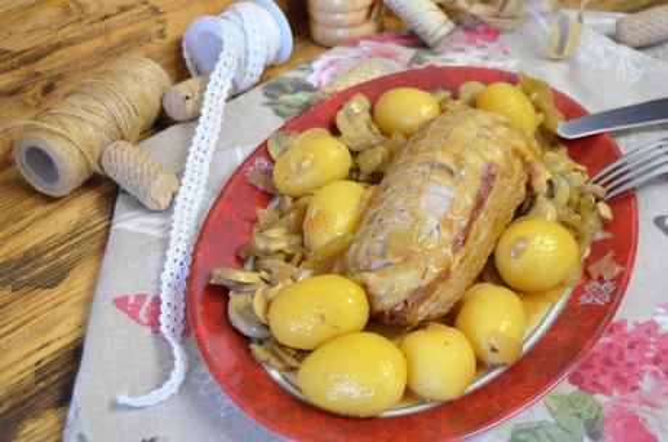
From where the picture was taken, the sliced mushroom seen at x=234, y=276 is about 0.608 metres away.
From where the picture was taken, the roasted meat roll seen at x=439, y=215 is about 0.593 metres away.
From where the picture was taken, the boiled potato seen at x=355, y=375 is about 0.546 metres away.
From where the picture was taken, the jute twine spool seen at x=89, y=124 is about 0.717 metres away.
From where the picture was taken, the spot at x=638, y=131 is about 0.716 metres away.
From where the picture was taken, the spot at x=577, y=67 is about 0.789 metres away.
